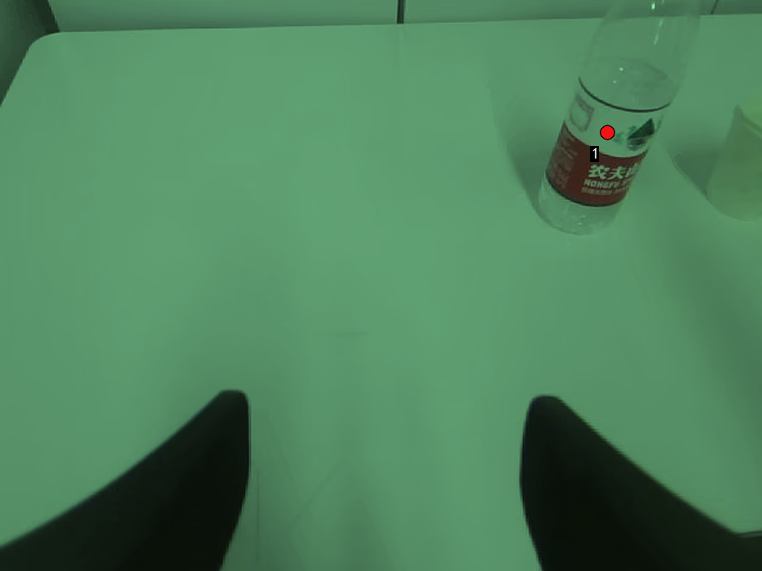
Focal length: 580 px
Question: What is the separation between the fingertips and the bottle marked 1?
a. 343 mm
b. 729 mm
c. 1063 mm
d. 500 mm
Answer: a.

